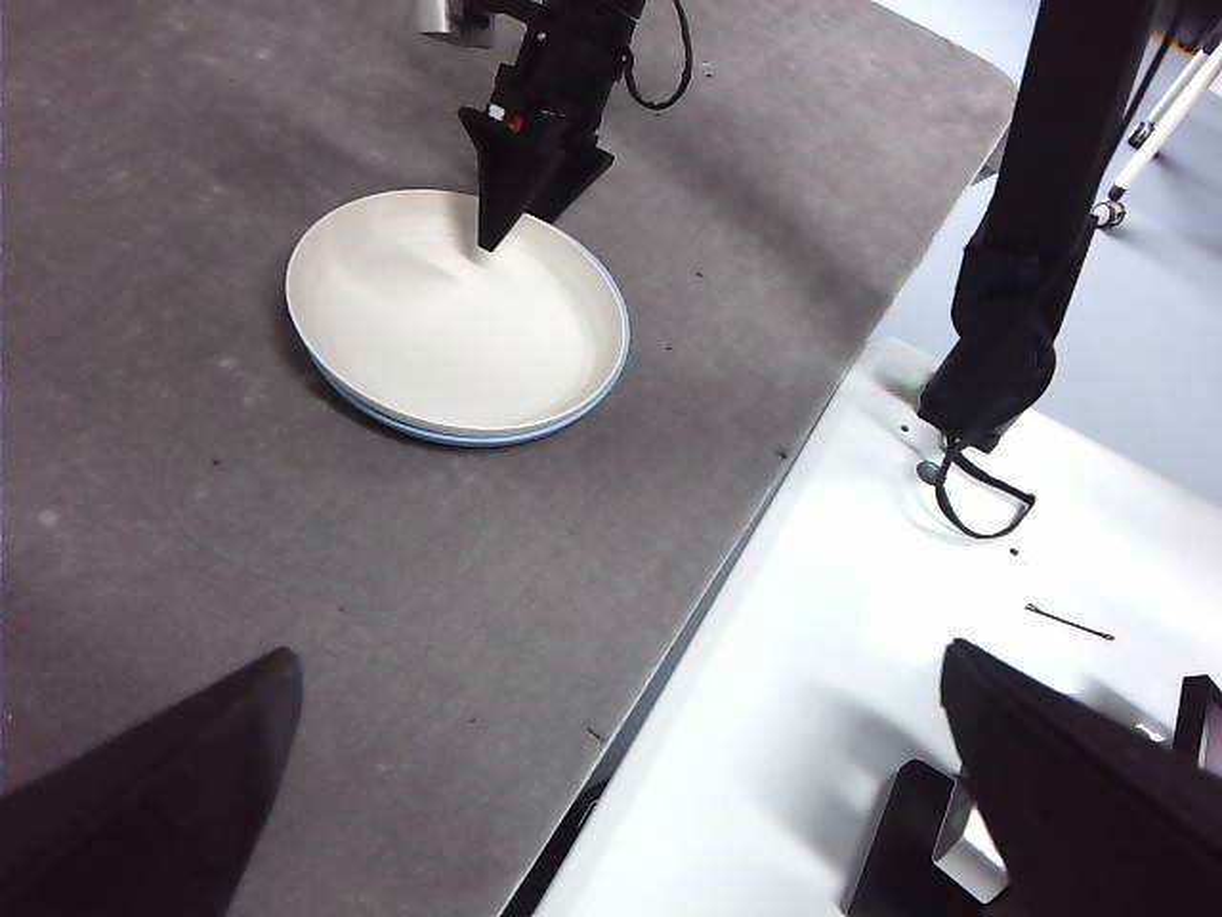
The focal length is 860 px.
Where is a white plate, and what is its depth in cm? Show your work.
Location: (447, 323)
Opposite edges: (288, 261), (617, 378)
Apparent size = √((617 − 288)² + (378 − 261)²) = 349 px
Actual size ≈ 20.8 cm
Depth = focal length × actual size ÷ apparent size = 860 × 20.8 ÷ 349 = 51.3 cm
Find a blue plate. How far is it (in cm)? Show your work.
Location: (487, 440)
Opposite edges: (287, 263), (619, 377)
Apparent size = √((619 − 287)² + (377 − 263)²) = 351 px
Actual size ≈ 20.8 cm
Depth = focal length × actual size ÷ apparent size = 860 × 20.8 ÷ 351 = 51.0 cm
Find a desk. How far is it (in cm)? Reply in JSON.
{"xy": [231, 516], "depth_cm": 45.1}
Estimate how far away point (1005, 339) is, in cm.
51.1
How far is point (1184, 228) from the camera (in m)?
2.128
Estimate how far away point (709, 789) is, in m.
0.421
